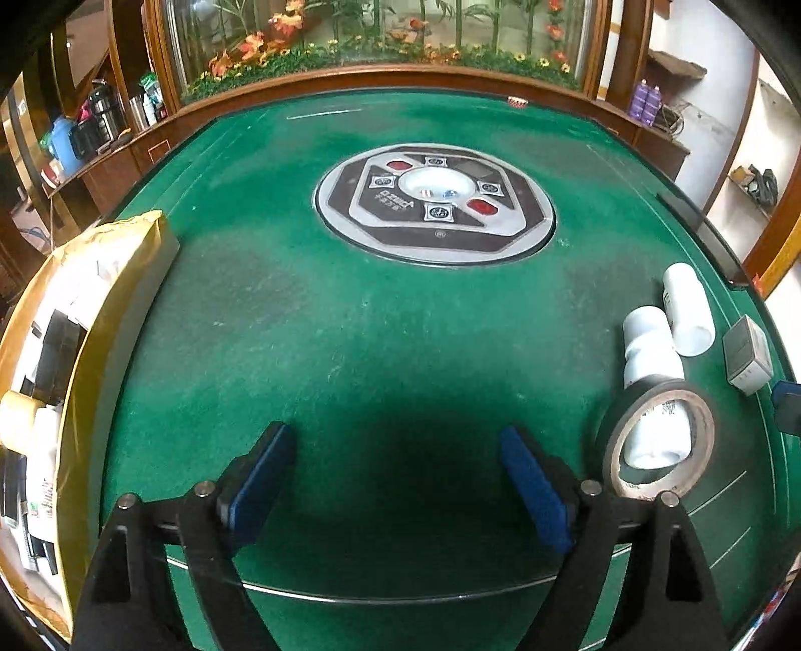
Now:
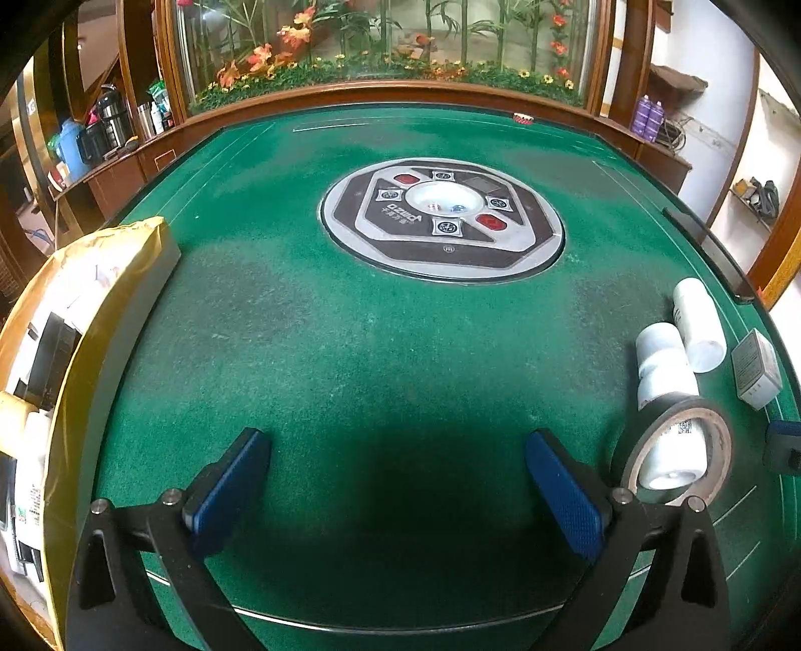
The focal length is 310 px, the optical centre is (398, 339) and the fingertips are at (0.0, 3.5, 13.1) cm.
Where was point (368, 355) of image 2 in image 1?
[363, 338]
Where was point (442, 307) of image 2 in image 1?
[433, 290]
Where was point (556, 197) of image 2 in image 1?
[548, 182]
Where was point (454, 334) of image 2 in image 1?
[445, 317]
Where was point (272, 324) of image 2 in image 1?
[272, 310]
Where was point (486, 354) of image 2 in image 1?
[476, 336]
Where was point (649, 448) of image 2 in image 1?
[631, 427]
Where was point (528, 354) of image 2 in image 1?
[516, 336]
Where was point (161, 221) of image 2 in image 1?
[160, 214]
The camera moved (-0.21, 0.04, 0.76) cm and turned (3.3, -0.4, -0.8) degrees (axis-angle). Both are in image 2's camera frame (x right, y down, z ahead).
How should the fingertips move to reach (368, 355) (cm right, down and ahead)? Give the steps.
In image 1: (363, 338)
Lens distortion: small
With the camera's turn undone = (363, 338) rotated by (-3.3, 0.4, 0.8) degrees = (365, 355)
Disparity in x = 365 - 368 = -3 px, too small to triangulate
Estimated depth: about 13.9 cm
Right of the camera = (x - centre x) * depth / focal length = (368 - 398) * 13.9 / 310 = -1.3 cm
Down from the camera = (y - centre y) * depth / focal length = (355 - 339) * 13.9 / 310 = 0.7 cm
Offset = (right, down, depth) - fingertips = (-1.3, 0.7, 13.9) - (0.0, 3.5, 13.1) = (-1.3, -2.8, 0.8) cm
Between the fingers? no
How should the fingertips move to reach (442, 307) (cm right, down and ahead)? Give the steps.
In image 1: (433, 290)
Lens distortion: small
With the camera's turn undone = (433, 290) rotated by (-3.3, 0.4, 0.8) degrees = (435, 309)
Disparity in x = 435 - 442 = -7 px, too small to triangulate
Estimated depth: about 15.7 cm
Right of the camera = (x - centre x) * depth / focal length = (442 - 398) * 15.7 / 310 = 2.2 cm
Down from the camera = (y - centre y) * depth / focal length = (307 - 339) * 15.7 / 310 = -1.6 cm
Offset = (right, down, depth) - fingertips = (2.2, -1.6, 15.7) - (0.0, 3.5, 13.1) = (2.2, -5.1, 2.6) cm
Between the fingers? no
